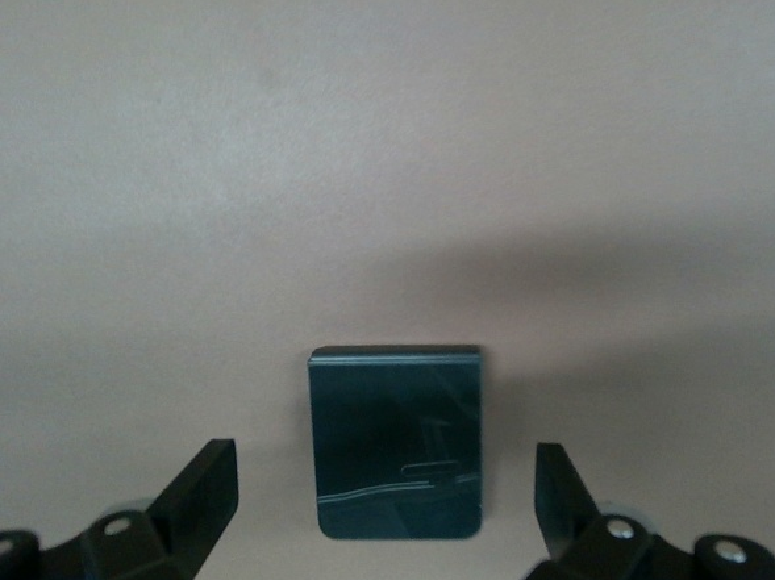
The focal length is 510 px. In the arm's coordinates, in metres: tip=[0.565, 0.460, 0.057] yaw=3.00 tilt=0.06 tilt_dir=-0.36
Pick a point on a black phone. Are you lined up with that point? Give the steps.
Black phone: pixel (398, 441)
Spot straight below the gripper: (402, 407)
Gap right in the picture ~ -0.003 m
Gap up in the picture ~ -0.016 m
Picture right, in the arm's axes = (cos(yaw), sin(yaw)) = (cos(3.00), sin(3.00)) = (-0.990, 0.141)
Picture up, in the arm's axes = (-sin(yaw), cos(yaw)) = (-0.141, -0.990)
Move = gap right * picture right + gap up * picture up = -0.003 * (-0.990, 0.141) + (-0.016) * (-0.141, -0.990) = (0.005, 0.015) m
Goal = tip + move = (0.565, 0.460) + (0.005, 0.015) = (0.570, 0.475) m
Length of the move = sqrt(0.005**2 + 0.015**2) = 0.016 m
Lined up (within 0.02 m)? 0.016 < 0.02, so yes
